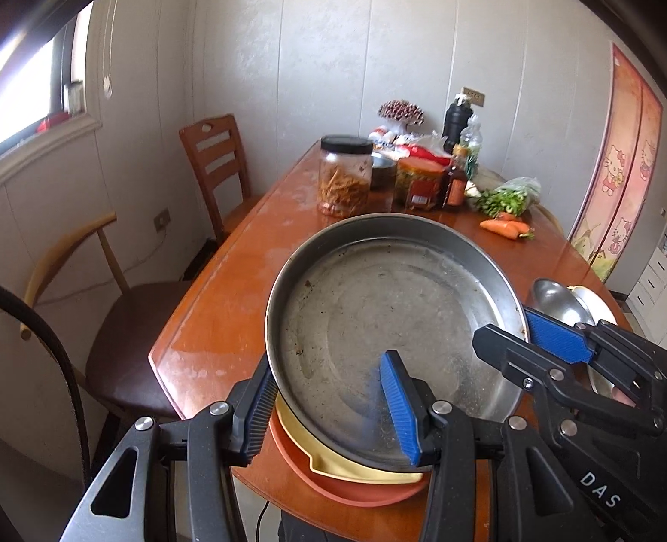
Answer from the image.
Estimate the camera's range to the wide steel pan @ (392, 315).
The camera is 0.140 metres from the wide steel pan @ (392, 315).
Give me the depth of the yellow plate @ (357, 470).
0.143 metres, roughly.
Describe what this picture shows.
Black gripper jaws with blue pads are at a large round metal pan over a glossy orange-brown table, with jars, bottles, carrots, greens and metal bowls on it and chairs to the left.
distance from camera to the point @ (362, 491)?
The point @ (362, 491) sits about 0.126 metres away.
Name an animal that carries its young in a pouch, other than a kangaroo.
A wombat
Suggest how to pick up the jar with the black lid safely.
Grip its sides firmly, keep upright
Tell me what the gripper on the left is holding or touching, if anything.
A large round metal pan
